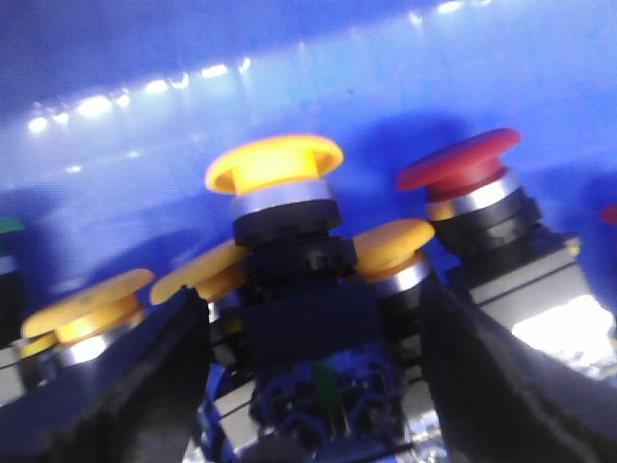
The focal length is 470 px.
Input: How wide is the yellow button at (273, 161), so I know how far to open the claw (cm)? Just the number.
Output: 1.1
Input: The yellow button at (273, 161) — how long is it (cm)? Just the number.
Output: 3.7
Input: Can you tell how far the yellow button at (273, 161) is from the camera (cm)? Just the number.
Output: 12.1
